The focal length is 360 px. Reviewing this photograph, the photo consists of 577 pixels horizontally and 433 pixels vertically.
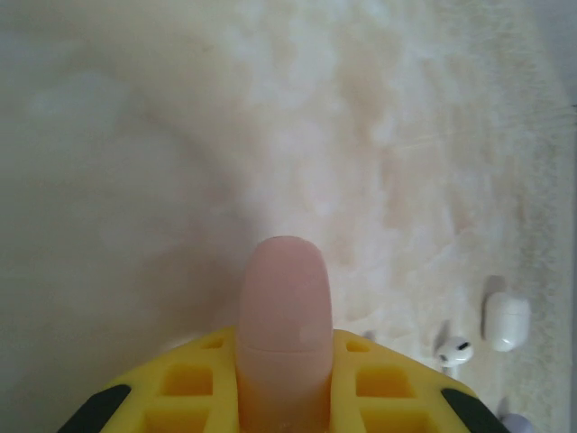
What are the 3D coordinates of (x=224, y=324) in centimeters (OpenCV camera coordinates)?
(-1.8, 3.2, 11.0)

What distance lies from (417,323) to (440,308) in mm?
30

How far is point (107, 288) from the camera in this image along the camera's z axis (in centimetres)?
8.6

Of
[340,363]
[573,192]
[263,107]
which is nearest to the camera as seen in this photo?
[340,363]

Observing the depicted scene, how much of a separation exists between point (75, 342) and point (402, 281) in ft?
0.502

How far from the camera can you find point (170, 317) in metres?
0.097

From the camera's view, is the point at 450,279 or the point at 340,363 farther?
the point at 450,279

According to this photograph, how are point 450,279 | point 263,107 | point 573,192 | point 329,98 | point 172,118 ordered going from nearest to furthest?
point 172,118
point 263,107
point 329,98
point 450,279
point 573,192

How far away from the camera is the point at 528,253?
1.226 ft

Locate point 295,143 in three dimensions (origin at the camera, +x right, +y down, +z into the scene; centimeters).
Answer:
(0.5, -2.8, 13.1)

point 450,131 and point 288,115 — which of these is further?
point 450,131

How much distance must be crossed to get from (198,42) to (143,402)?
3.70 inches

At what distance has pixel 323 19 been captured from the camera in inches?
5.61

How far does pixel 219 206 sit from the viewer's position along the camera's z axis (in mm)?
108

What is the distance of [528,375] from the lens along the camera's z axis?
37.2cm

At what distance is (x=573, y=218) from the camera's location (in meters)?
0.578

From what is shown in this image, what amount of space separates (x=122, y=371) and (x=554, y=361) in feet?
1.885

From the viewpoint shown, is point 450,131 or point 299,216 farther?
point 450,131

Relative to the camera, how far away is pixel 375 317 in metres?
0.168

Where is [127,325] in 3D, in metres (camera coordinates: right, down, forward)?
(-0.039, 0.027, 0.090)

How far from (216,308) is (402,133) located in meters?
0.136

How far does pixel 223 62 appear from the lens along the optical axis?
0.359 feet
